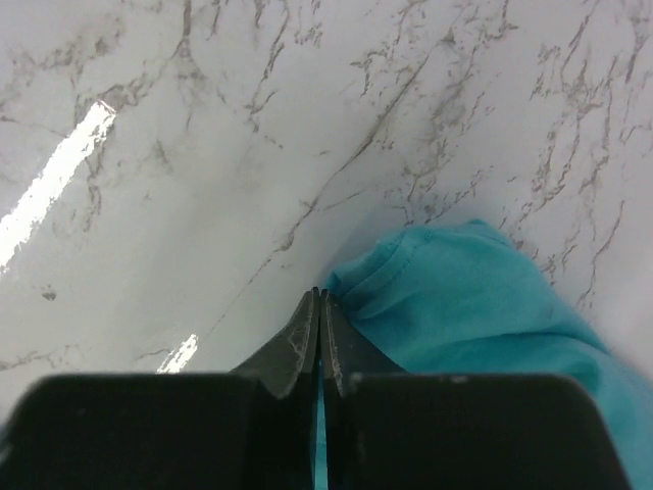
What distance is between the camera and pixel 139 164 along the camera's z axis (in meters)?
0.131

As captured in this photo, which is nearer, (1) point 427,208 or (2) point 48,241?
(2) point 48,241

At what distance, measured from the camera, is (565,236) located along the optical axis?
17.2 centimetres

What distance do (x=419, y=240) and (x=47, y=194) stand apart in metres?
0.123

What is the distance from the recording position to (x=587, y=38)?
15.2 centimetres

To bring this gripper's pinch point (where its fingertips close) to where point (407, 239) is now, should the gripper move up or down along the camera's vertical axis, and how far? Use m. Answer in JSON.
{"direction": "up", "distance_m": 0.023}

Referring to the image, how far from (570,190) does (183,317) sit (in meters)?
0.165

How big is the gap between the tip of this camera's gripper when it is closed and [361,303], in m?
0.017

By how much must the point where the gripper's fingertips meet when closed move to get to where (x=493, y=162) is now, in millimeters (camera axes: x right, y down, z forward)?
(69, -54, 8)

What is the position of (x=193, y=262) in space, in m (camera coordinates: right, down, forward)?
(-0.047, 0.006, 0.142)

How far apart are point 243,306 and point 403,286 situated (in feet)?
0.196

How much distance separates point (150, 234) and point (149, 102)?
4.3 cm

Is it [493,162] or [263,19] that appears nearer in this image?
[263,19]

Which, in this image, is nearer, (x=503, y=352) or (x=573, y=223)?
(x=503, y=352)

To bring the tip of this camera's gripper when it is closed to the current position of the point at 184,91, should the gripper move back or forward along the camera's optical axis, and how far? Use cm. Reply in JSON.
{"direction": "back", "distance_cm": 2.0}

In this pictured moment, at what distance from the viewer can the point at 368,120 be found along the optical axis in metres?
0.143

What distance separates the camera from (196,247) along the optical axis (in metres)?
0.141

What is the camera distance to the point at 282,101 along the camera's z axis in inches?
5.34

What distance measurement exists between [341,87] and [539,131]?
0.083m

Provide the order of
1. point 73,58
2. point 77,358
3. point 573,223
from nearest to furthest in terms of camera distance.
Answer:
point 73,58, point 77,358, point 573,223

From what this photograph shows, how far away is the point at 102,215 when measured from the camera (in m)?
0.133

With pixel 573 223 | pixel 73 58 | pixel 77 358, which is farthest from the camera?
pixel 573 223

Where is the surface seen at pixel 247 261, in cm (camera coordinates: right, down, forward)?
(-2.8, 0.6, 14.6)

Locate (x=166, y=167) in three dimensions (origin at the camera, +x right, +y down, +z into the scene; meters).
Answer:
(-0.053, -0.026, 0.133)

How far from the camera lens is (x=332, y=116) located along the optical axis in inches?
5.52

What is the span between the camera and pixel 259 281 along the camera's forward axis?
0.149 m
